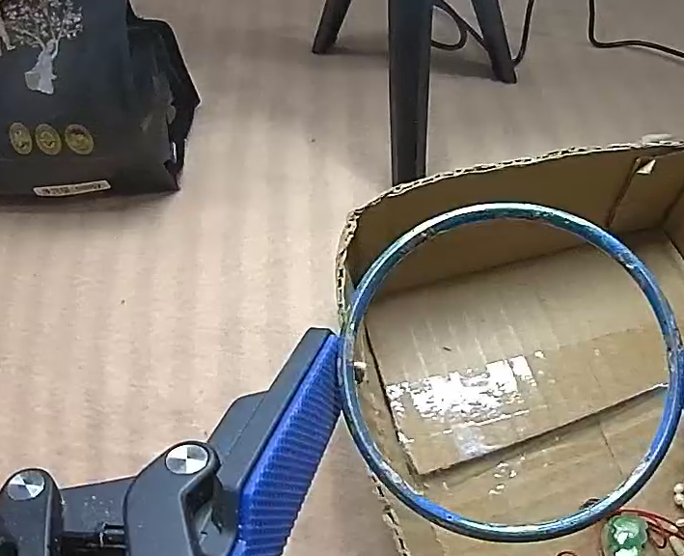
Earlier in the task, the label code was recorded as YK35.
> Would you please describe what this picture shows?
A black and blue gripper is at a blue ring over an open cardboard box, with a black bag and dark metal legs on a tan surface behind.
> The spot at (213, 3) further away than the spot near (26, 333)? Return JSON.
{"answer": true}
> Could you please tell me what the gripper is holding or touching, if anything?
The gripper is touching a shiny blue ring.
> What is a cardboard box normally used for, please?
Storing or carrying things
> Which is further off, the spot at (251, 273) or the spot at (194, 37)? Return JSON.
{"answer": "spot at (194, 37)"}
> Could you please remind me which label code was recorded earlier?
YK35
